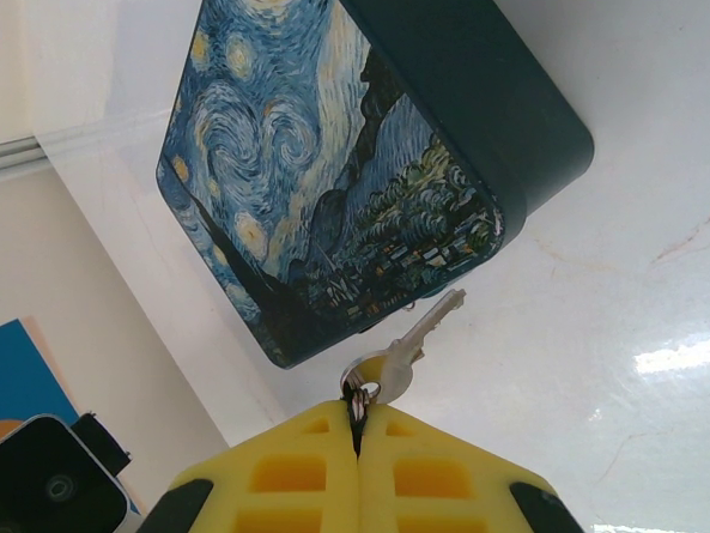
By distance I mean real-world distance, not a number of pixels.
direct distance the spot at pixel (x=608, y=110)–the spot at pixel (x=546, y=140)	33 mm.
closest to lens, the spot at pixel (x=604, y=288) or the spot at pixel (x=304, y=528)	The spot at pixel (x=304, y=528).
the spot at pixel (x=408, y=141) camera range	130 mm.
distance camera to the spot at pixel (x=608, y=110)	159 mm.
